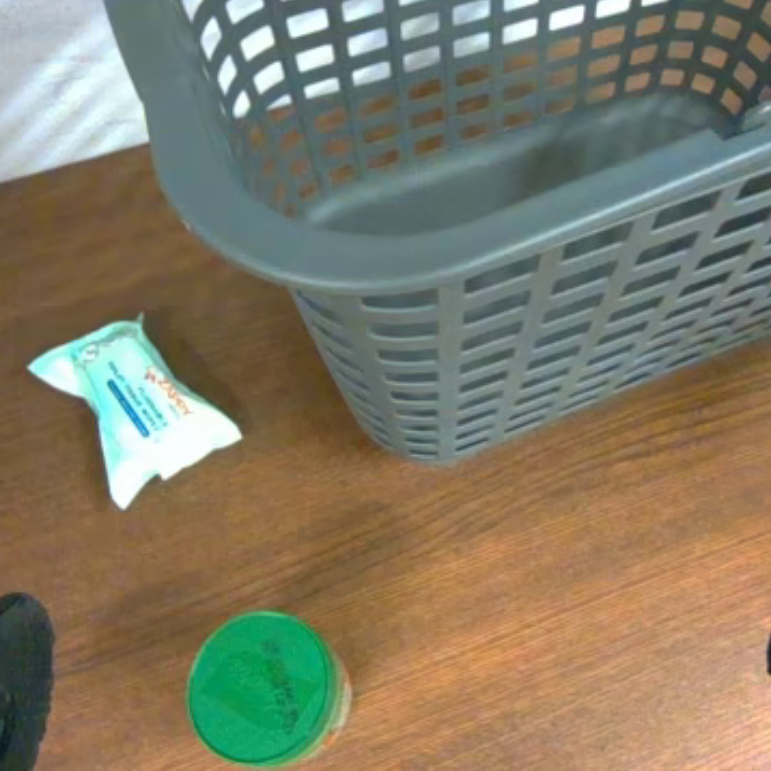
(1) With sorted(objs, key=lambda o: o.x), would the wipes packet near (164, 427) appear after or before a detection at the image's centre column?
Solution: before
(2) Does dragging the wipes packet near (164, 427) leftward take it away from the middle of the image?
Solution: yes
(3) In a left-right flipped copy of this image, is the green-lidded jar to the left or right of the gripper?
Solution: right
